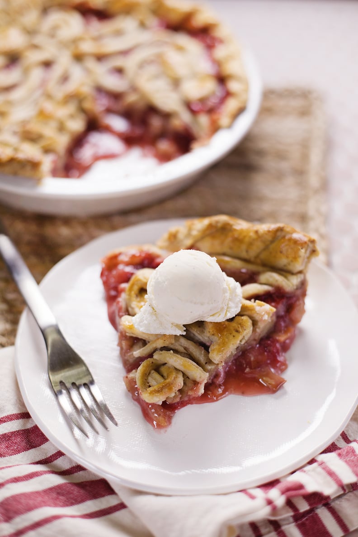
Q1. From where the camera is, is the fork tine at column 81, row 406 the more distant one compared to point column 230, row 89? Yes or no?
A1. no

Q2. Give me the range from the camera to the scoop of vanilla ice cream. [cm] Leave out the unit.
A2. 46.6

Q3. How far does the camera sit from point column 289, row 164 in cm? Leave out the unit.
A3. 70.1

Q4. Is point column 260, row 214 nearer than 91 centimeters to the camera or not? Yes or no?
A4. yes

Q5. Point column 357, row 231: less than 100 centimeters from camera? Yes or no?
A5. yes

